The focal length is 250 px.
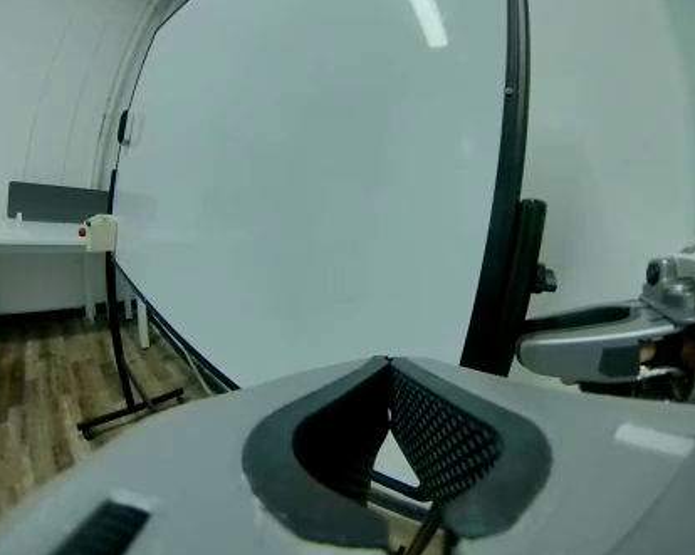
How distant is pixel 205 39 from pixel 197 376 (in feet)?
5.446

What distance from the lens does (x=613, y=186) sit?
1.244ft

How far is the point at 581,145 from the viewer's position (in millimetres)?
402

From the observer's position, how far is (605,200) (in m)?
0.397

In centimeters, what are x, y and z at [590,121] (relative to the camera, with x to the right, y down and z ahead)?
(59.1, -37.0, 37.5)

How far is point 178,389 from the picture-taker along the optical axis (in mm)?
1336

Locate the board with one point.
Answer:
(323, 148)

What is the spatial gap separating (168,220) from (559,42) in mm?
1083

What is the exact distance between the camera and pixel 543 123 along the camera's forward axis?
1.448 ft

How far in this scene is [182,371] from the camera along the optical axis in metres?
1.491

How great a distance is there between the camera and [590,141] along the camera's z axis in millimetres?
388

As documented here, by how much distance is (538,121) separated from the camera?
44.7cm

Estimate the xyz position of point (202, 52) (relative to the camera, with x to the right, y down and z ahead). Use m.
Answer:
(-0.335, -0.458, 0.389)
